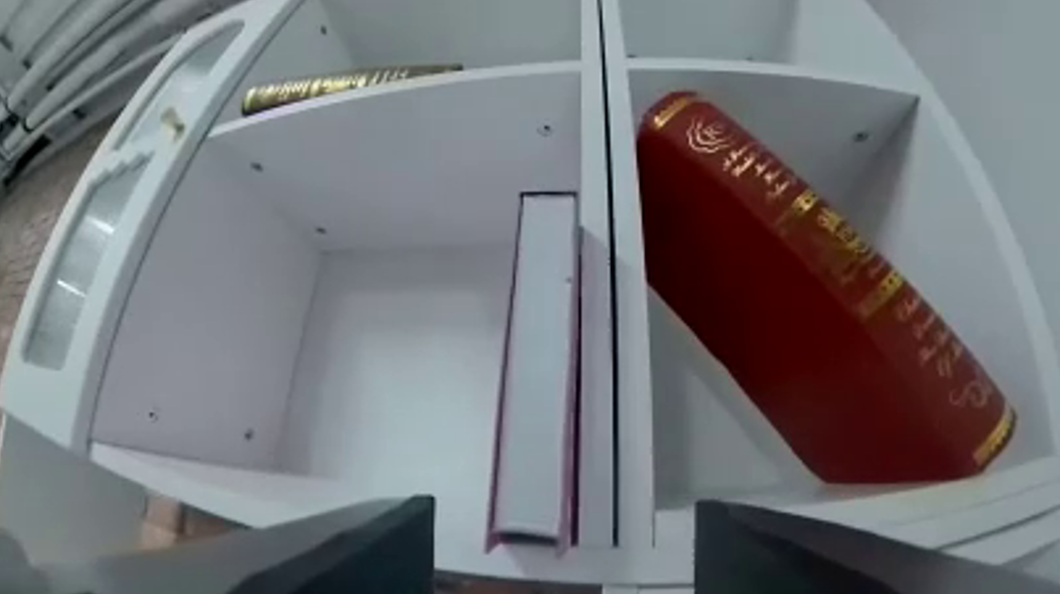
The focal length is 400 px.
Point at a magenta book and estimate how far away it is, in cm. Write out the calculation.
Location: (540, 364)
Endpoints: (503, 369), (576, 372)
Apparent size = sqrt((576 - 503)^2 + (372 - 369)^2) = 73 px
Real size ≈ 3.0 cm
Depth = focal length * real size / apparent size = 400 * 3.0 / 73 = 16.4 cm
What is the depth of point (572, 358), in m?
0.165
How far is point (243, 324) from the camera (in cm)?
38.2
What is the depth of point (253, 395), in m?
0.394
